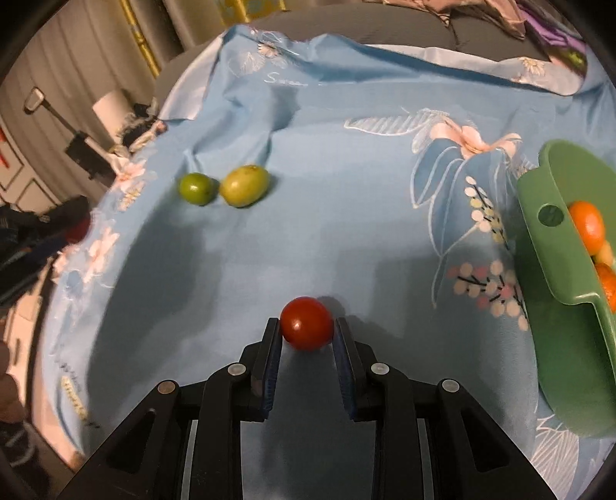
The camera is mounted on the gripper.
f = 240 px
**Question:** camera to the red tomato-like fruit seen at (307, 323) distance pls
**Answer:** 111 mm.

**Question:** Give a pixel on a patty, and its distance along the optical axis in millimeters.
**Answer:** Not in this picture.

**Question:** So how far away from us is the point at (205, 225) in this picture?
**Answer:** 210 mm.

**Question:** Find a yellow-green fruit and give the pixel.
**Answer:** (243, 185)

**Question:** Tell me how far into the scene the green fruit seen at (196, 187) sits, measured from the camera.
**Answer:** 212 mm.

